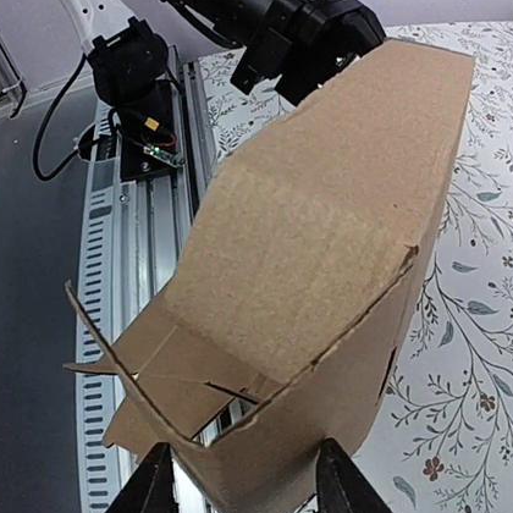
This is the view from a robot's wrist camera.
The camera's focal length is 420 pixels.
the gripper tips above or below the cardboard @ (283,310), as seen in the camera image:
below
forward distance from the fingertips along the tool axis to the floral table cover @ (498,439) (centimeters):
11.7
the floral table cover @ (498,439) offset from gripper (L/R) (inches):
8.5 to the right
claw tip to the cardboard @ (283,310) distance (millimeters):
40
